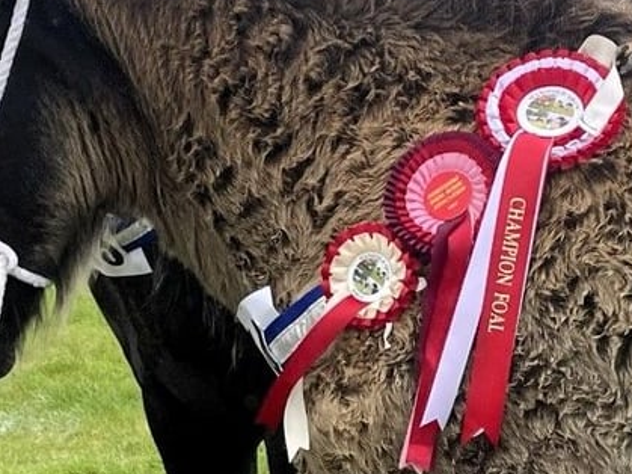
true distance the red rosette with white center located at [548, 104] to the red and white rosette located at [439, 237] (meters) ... 0.15
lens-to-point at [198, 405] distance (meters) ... 2.14
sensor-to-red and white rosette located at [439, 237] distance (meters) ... 1.55
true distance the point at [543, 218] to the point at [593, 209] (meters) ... 0.04
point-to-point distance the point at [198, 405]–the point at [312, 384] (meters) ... 0.57
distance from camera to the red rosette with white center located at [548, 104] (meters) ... 1.57
